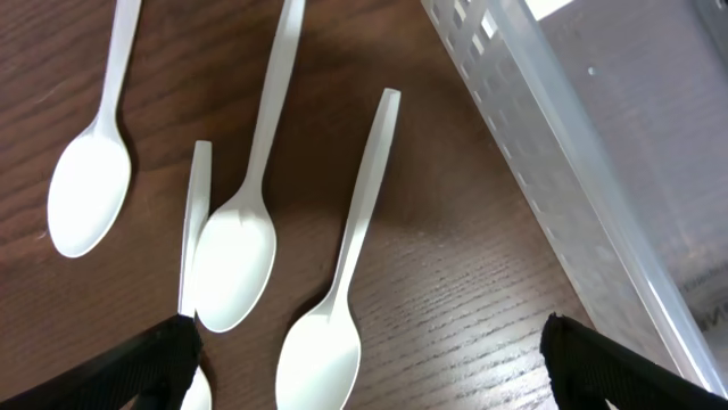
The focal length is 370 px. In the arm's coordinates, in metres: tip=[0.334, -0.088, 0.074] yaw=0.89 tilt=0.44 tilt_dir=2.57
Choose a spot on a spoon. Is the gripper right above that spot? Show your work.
Spoon: pixel (320, 360)
Going straight down, the gripper lands at: (373, 272)
Offset right in the image ≈ -0.024 m
Offset up in the image ≈ -0.040 m
Image right, in the arm's axes = (cos(yaw), sin(yaw)) = (cos(0.89), sin(0.89)) = (0.629, 0.777)
Image up, in the arm's axes = (-sin(yaw), cos(yaw)) = (-0.777, 0.629)
Move = offset right × image right + offset up × image up = -0.024 × (0.629, 0.777) + (-0.040) × (-0.777, 0.629) = (0.016, -0.044) m
Target = tip + move = (0.334, -0.088) + (0.016, -0.044) = (0.350, -0.132) m
Length of the move = √(0.016² + (-0.044)²) = 0.047 m
Lined up (within 0.02 m)? 0.047 ≥ 0.02, so no
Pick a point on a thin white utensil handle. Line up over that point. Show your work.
Thin white utensil handle: pixel (200, 174)
Going straight down, the gripper lands at: (373, 272)
Offset right in the image ≈ -0.085 m
Offset up in the image ≈ 0.046 m
Image right, in the arm's axes = (cos(yaw), sin(yaw)) = (cos(0.89), sin(0.89)) = (0.629, 0.777)
Image up, in the arm's axes = (-sin(yaw), cos(yaw)) = (-0.777, 0.629)
Move = offset right × image right + offset up × image up = -0.085 × (0.629, 0.777) + 0.046 × (-0.777, 0.629) = (-0.089, -0.037) m
Target = tip + move = (0.334, -0.088) + (-0.089, -0.037) = (0.245, -0.125) m
Length of the move = √((-0.089)² + (-0.037)²) = 0.096 m
Lined up before moving (within 0.02 m)? 0.096 ≥ 0.02, so no
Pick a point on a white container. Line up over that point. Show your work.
White container: pixel (593, 74)
Going straight down, the gripper lands at: (373, 272)
Offset right in the image ≈ 0.100 m
Offset up in the image ≈ 0.094 m
Image right, in the arm's axes = (cos(yaw), sin(yaw)) = (cos(0.89), sin(0.89)) = (0.629, 0.777)
Image up, in the arm's axes = (-sin(yaw), cos(yaw)) = (-0.777, 0.629)
Move = offset right × image right + offset up × image up = 0.100 × (0.629, 0.777) + 0.094 × (-0.777, 0.629) = (-0.010, 0.137) m
Target = tip + move = (0.334, -0.088) + (-0.010, 0.137) = (0.324, 0.049) m
Length of the move = √((-0.010)² + 0.137²) = 0.137 m
Lined up before moving (within 0.02 m)? 0.137 ≥ 0.02, so no
